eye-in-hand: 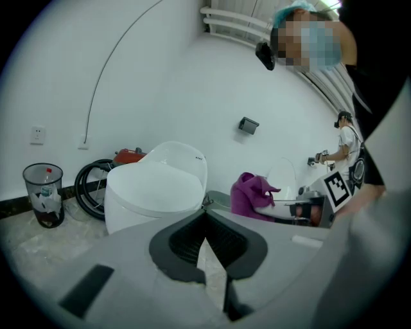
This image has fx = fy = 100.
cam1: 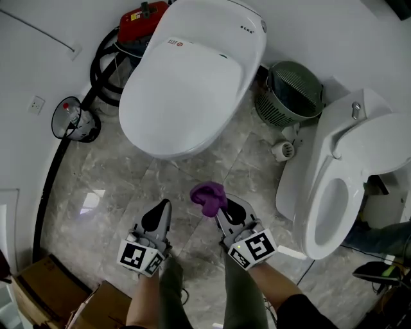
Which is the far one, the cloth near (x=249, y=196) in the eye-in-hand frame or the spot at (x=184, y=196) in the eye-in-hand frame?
The spot at (x=184, y=196) in the eye-in-hand frame
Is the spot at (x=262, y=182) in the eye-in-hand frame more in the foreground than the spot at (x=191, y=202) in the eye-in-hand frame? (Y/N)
Y
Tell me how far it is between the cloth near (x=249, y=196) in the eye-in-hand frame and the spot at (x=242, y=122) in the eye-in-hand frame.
961 millimeters
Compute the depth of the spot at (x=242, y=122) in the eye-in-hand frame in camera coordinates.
943 millimeters
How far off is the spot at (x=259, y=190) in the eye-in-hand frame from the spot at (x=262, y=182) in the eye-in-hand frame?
18 millimeters
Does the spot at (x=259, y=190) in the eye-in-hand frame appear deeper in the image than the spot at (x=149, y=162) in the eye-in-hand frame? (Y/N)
N
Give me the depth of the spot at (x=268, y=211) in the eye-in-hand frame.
147 millimeters
